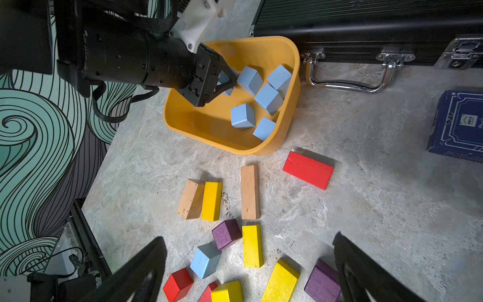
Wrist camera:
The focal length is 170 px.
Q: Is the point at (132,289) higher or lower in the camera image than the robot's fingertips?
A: Lower.
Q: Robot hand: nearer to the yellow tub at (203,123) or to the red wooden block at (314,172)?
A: The red wooden block.
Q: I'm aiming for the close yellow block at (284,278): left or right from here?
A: Right.
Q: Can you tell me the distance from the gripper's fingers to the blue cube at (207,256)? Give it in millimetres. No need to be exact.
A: About 191 mm.
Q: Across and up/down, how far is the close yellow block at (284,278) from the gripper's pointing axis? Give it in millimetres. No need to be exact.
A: 47 mm right and 139 mm down.
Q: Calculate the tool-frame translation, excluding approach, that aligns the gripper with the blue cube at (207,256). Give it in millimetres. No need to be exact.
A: 58 mm left and 156 mm down.
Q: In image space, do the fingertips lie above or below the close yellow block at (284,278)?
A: Above.
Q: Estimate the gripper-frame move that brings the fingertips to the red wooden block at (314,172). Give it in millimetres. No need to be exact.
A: 89 mm right, 37 mm down and 124 mm forward.
